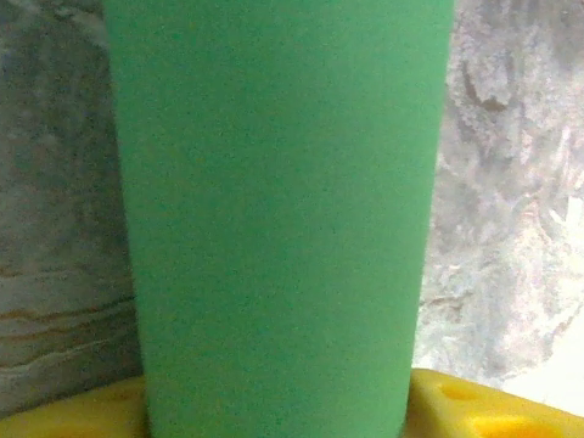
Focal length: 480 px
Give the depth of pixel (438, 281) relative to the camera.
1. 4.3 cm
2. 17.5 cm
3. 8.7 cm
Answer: 2.
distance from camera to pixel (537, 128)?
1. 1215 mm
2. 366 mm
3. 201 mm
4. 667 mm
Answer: 3.
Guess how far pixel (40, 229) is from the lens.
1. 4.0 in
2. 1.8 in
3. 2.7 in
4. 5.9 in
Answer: 3.
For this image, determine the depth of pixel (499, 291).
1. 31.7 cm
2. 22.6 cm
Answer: 2.
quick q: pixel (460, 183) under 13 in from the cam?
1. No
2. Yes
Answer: 2.
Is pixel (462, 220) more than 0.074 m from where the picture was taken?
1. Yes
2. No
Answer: 1.
